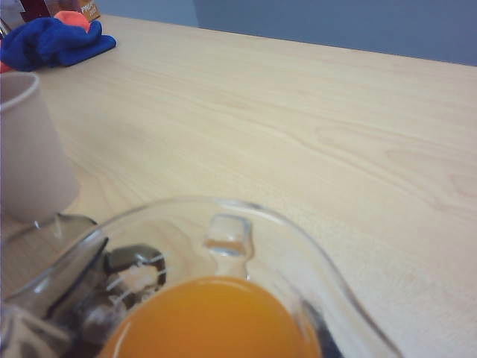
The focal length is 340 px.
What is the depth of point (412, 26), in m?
1.339
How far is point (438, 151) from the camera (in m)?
0.265
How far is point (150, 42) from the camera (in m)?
0.599
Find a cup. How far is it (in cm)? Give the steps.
Pixel: (40, 186)
Opposite edges: (38, 77), (40, 220)
Apparent size = √((40 - 38)² + (220 - 77)²) = 143 px
Actual size ≈ 10.7 cm
Depth = focal length · actual size / apparent size = 340 · 10.7 / 143 = 25.4 cm
